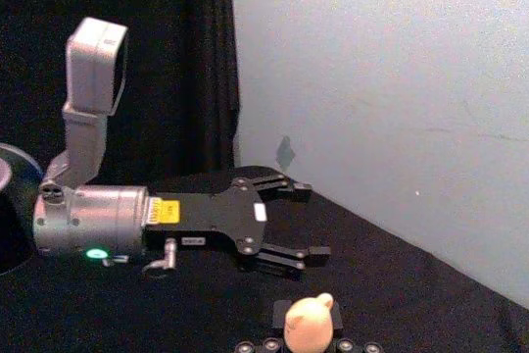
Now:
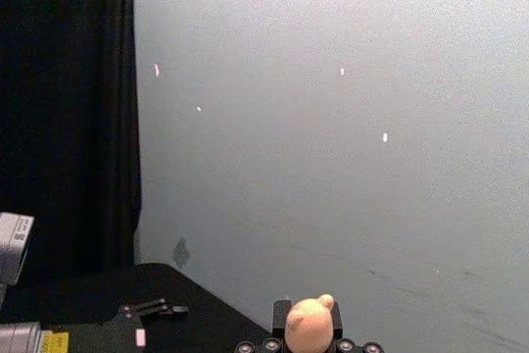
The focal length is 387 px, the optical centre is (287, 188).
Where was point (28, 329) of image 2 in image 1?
[135, 193]
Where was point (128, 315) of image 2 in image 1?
[244, 188]
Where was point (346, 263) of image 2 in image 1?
[509, 143]
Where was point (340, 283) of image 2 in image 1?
[497, 171]
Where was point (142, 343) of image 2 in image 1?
[263, 219]
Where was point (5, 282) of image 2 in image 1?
[100, 110]
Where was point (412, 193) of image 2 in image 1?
out of view
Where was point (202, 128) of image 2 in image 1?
[309, 0]
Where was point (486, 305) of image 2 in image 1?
out of view
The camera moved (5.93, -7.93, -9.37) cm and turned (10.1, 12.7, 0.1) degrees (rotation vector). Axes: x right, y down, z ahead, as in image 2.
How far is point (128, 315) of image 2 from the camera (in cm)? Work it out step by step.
In image 1: (244, 188)
Lens distortion: small
Without the rotation = (244, 188) rotated by (-10.1, -12.7, -0.1) degrees = (152, 259)
Parallax in y = 259 - 315 = -56 px
Pixels from centre = 259 - 188 = 71 px
Depth = (focal length · move down - pixels from centre · move ahead) / parallax = (387 · (-7.93) - 71 · (-9.37)) / (-56) = (-3068.91 - (-665.27)) / (-56) = -2403.64 / (-56) = 42.9 cm
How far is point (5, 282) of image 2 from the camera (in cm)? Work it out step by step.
In image 1: (100, 110)
Lens distortion: small
Without the rotation = (100, 110) rotated by (-10.1, -12.7, -0.1) degrees = (-15, 174)
Parallax in y = 174 - 282 = -108 px
Pixels from centre = 174 - 188 = -14 px
Depth = (focal length · move down - pixels from centre · move ahead) / parallax = (387 · (-7.93) - (-14) · (-9.37)) / (-108) = (-3068.91 - 131.18) / (-108) = -3200.09 / (-108) = 29.6 cm
